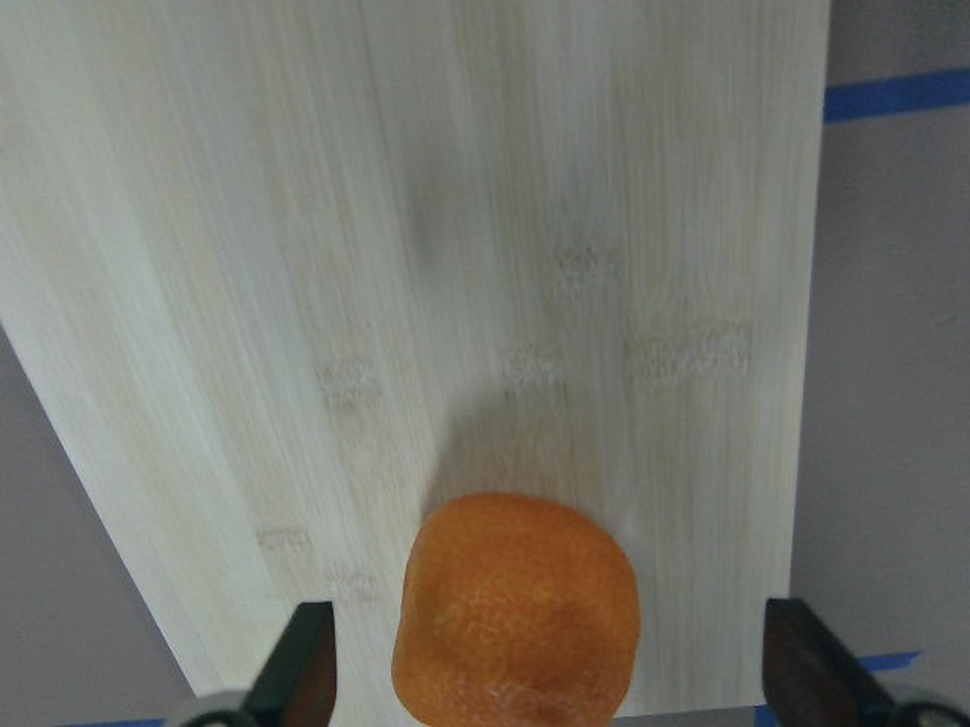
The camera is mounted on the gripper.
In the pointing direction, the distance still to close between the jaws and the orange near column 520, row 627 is 2.3 cm.
